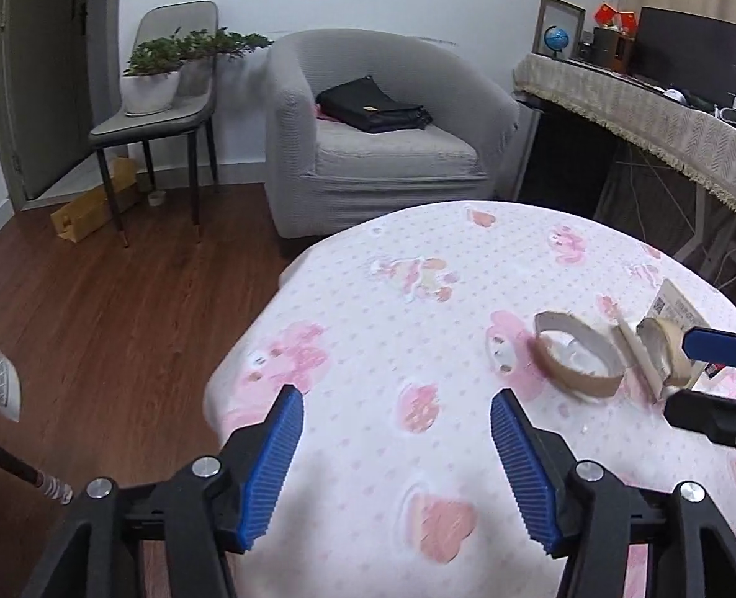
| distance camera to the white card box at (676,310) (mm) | 204 |
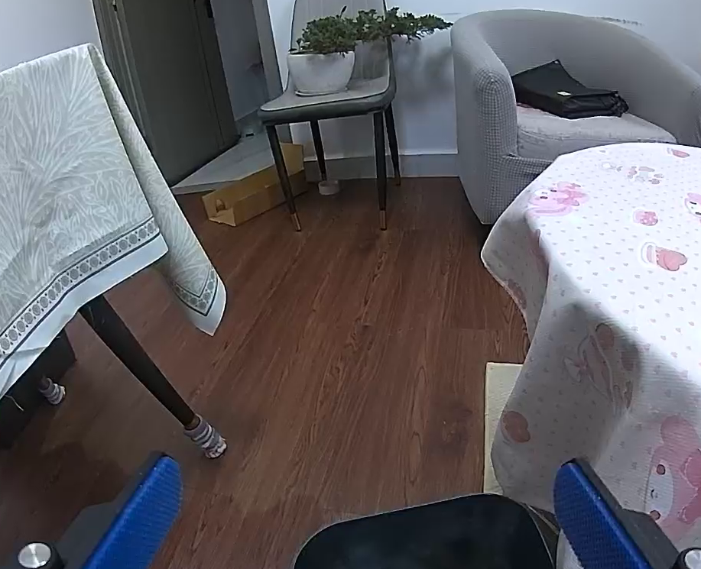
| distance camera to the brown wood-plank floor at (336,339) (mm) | 1063 |
